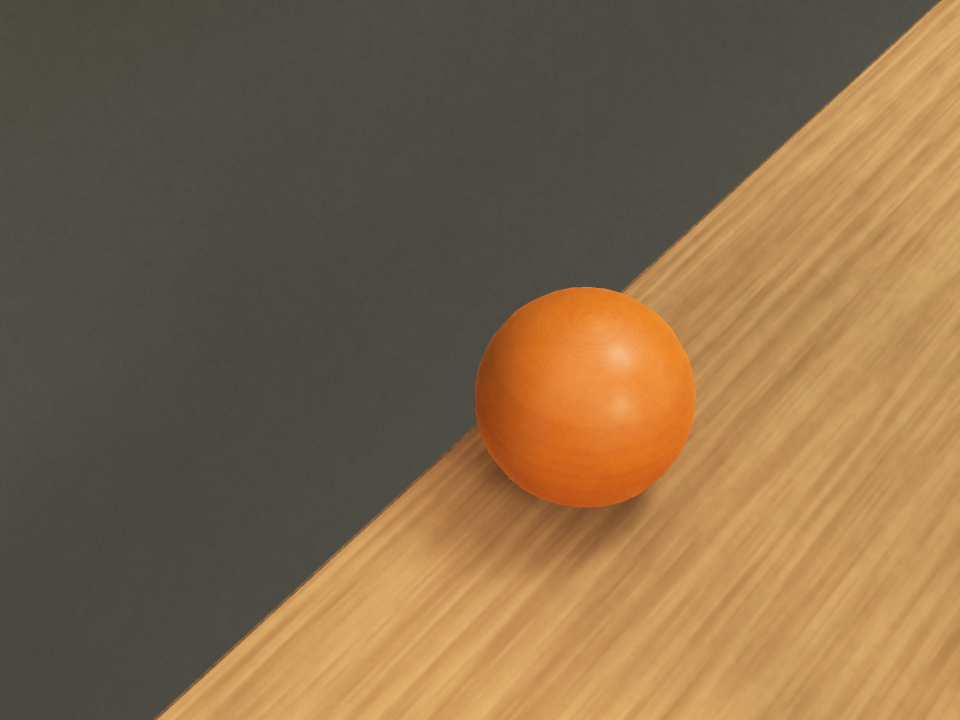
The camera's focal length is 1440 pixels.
Could you estimate how far the spot at column 81, row 297 is from the camera (mm)?
Answer:
577mm
Could you estimate how far the spot at column 69, row 653 is from the camera (mm)?
Answer:
687mm
Could you estimate how far the spot at column 550, row 38 is from the camera (mm)?
Answer:
779mm
Could you estimate how far the ball near column 585, row 397 is from the camera (mm)?
Answer:
403mm
Could you estimate how far the spot at column 480, row 427 is from the camera (mm)?
Answer:
431mm
Could you estimate how far the spot at column 640, row 377 is from the camera (mm)?
Answer:
407mm
Estimate the real-world distance between the spot at column 81, row 297 and the ball near column 585, row 397. Use mm.
Answer:
259mm
